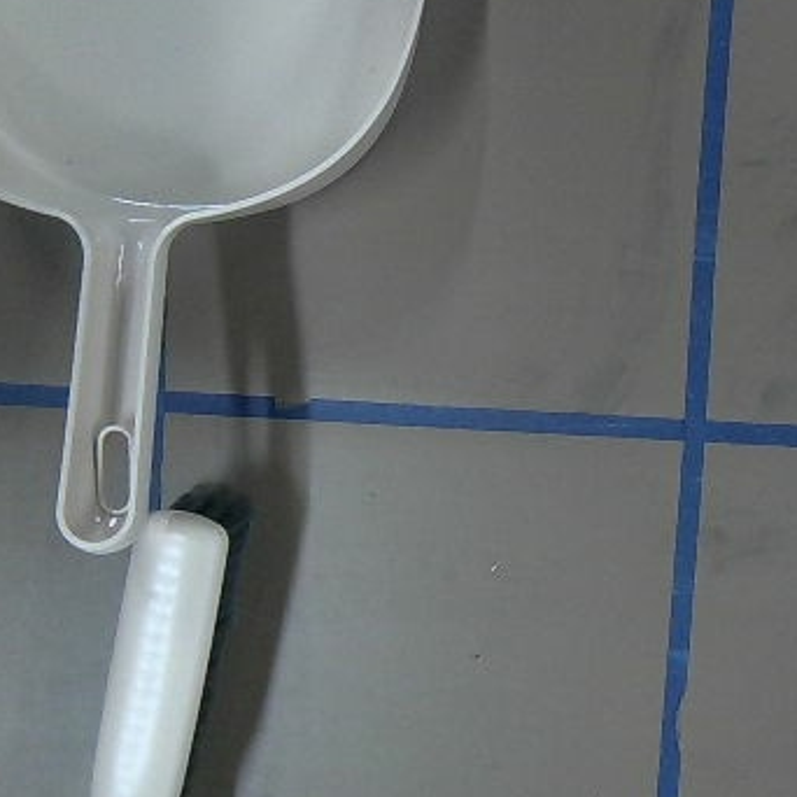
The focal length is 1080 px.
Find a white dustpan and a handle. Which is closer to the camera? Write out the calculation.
White dustpan: pixel (131, 64), depth ≈ 47.2 cm
Handle: pixel (120, 315), depth ≈ 41.1 cm
Compare the depths: 41.1 < 47.2
Closer to the camera: handle
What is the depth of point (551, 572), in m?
0.493
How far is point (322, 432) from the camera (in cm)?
48.7
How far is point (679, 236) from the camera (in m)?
0.480
